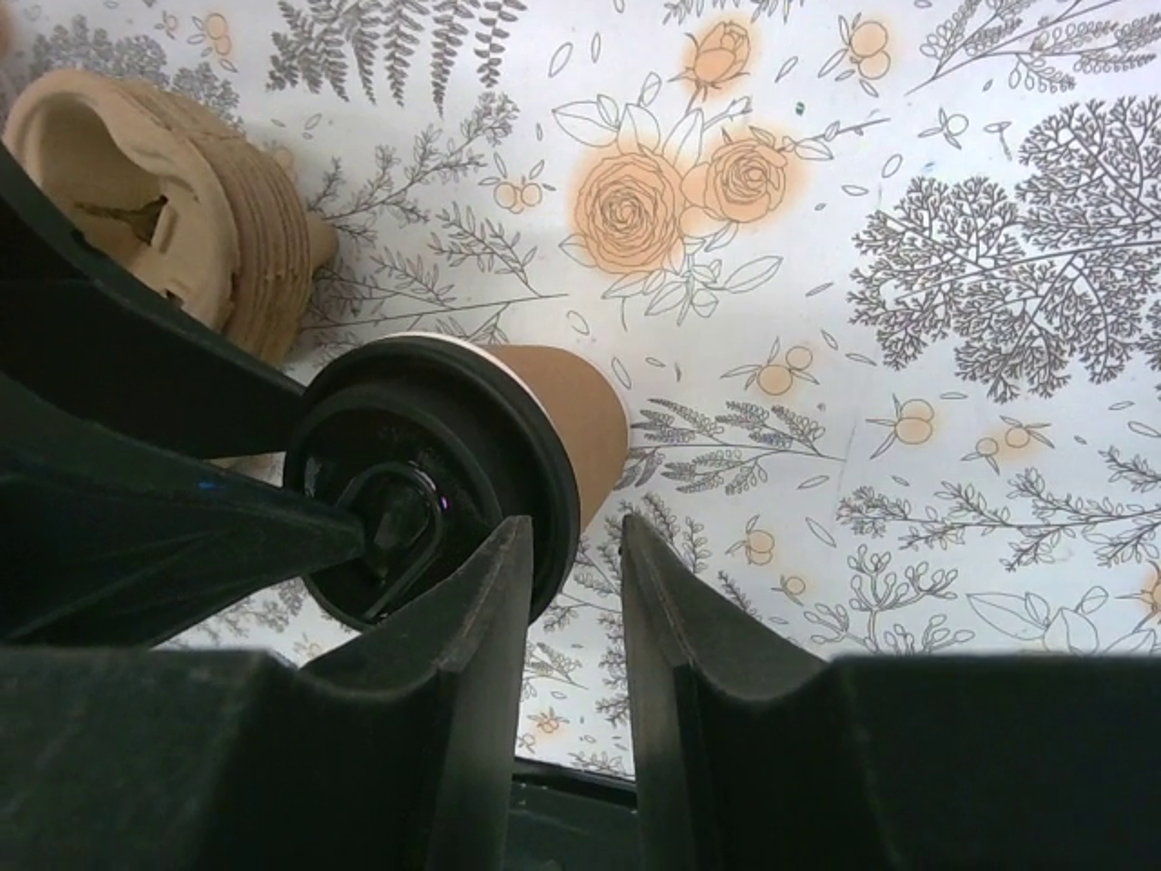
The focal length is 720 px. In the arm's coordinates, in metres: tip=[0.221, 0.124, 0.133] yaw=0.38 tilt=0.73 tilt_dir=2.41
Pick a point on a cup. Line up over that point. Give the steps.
Cup: at (438, 436)
Where the gripper would land: (702, 426)
Offset right in the picture: about -0.039 m
Offset up in the picture: about 0.016 m
Picture right, in the arm's axes = (cos(yaw), sin(yaw)) = (cos(0.38), sin(0.38)) = (0.929, 0.371)
Picture up, in the arm's axes = (-sin(yaw), cos(yaw)) = (-0.371, 0.929)
Move = offset right * picture right + offset up * picture up = -0.039 * (0.929, 0.371) + 0.016 * (-0.371, 0.929) = (-0.042, 0.000) m
Target = tip + move = (0.221, 0.124) + (-0.042, 0.000) = (0.179, 0.124) m
Length of the move = sqrt((-0.042)^2 + 0.000^2) = 0.042 m
Lined up already (within 0.02 m)? 0.042 >= 0.02, so no
